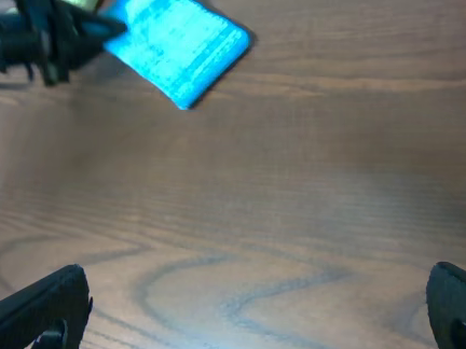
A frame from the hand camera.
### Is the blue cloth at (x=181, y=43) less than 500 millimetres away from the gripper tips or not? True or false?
True

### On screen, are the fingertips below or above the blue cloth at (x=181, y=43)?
Below

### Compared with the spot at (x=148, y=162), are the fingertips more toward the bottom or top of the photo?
Bottom

